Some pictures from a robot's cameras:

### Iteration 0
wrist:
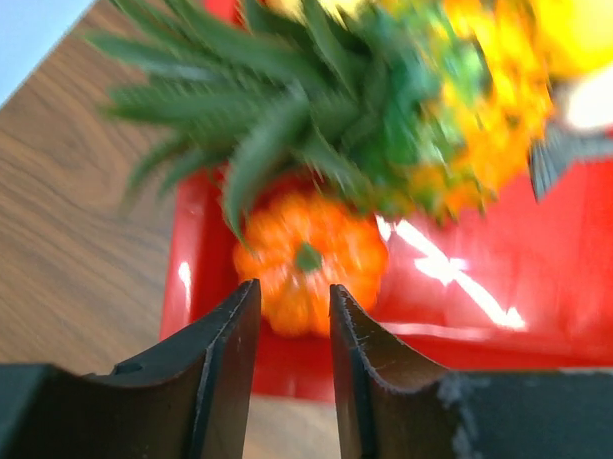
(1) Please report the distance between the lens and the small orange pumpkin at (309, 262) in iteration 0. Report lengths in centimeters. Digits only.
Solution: 18.3

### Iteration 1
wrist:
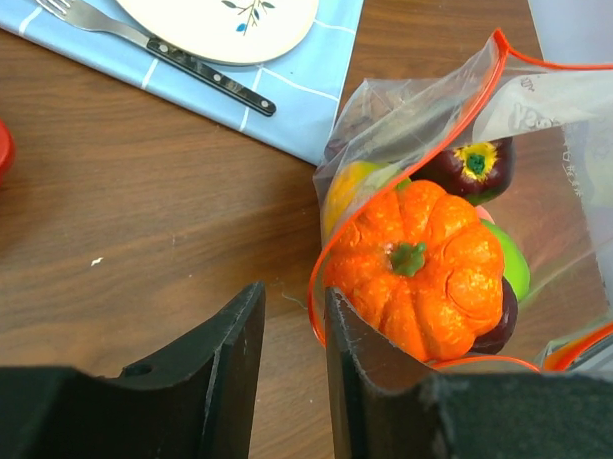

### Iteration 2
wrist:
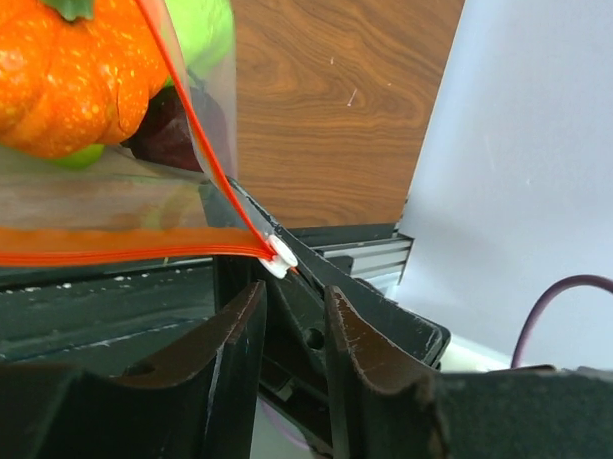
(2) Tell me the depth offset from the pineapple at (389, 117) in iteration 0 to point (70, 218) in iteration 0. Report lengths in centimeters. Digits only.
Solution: 11.3
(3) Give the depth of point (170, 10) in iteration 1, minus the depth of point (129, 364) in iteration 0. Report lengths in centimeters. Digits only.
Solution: 24.6
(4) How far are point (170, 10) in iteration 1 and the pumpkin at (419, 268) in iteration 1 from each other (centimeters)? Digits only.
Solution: 30.2
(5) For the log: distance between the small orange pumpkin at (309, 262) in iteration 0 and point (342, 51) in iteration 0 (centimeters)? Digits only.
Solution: 9.3
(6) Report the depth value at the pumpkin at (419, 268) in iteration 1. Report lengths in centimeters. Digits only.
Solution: 15.9
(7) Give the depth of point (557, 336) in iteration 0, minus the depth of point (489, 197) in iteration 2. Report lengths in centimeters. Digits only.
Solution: -42.3
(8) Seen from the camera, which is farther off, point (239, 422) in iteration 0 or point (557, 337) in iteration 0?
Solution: point (557, 337) in iteration 0
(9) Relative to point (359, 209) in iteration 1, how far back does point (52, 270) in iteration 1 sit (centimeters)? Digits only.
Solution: 10.7
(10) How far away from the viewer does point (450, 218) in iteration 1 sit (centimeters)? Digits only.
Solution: 16.4
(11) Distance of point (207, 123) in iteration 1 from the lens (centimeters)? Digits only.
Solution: 33.5
